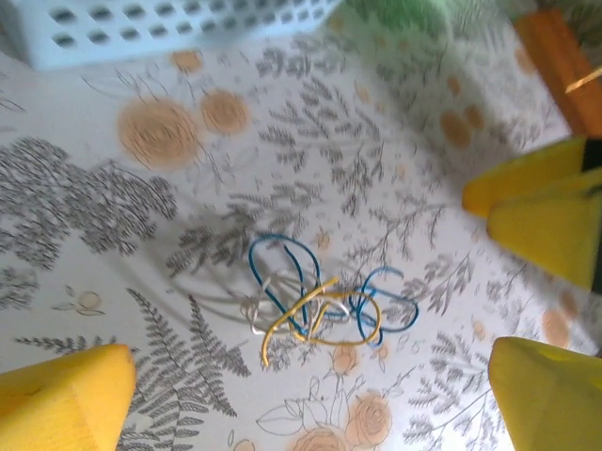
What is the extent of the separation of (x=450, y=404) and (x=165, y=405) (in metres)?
0.182

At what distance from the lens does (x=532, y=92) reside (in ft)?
1.456

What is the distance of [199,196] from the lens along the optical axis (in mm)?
196

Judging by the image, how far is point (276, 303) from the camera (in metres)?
0.198

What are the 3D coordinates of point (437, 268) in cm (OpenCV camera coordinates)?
(10.0, 3.1, 27.3)

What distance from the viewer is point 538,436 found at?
0.075 metres

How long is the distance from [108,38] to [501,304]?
32.3 cm

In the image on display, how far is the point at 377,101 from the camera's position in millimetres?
292

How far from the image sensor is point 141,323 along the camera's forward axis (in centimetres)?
16.6

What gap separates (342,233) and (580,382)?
6.87 inches

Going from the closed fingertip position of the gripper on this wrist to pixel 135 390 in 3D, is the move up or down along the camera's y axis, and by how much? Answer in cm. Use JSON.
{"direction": "down", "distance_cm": 3.7}

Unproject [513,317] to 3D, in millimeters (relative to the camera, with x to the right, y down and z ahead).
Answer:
(173, 76, 301)

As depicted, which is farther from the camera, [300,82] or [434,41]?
[434,41]

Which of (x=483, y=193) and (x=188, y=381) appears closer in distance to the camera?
(x=188, y=381)

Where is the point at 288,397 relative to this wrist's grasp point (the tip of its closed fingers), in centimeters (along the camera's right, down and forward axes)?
(-1.0, 5.5, 9.6)

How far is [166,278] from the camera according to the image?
176 millimetres

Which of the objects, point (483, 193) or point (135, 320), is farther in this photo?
point (483, 193)

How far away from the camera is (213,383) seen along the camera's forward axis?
17.4 centimetres

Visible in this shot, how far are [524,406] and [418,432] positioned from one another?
17.0cm

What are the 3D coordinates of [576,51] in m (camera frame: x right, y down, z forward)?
(0.379, -0.244, 0.506)

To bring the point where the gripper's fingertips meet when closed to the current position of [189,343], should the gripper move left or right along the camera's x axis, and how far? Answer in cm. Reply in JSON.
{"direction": "left", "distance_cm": 5.6}

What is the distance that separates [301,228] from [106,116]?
0.120 meters

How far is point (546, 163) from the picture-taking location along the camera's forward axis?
7.24 inches

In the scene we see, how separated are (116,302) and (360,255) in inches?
5.68

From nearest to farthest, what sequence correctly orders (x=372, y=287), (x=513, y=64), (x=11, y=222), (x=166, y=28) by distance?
(x=11, y=222)
(x=166, y=28)
(x=372, y=287)
(x=513, y=64)

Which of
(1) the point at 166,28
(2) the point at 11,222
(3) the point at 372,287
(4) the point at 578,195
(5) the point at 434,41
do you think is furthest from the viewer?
(5) the point at 434,41

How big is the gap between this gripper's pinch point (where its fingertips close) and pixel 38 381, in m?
0.059
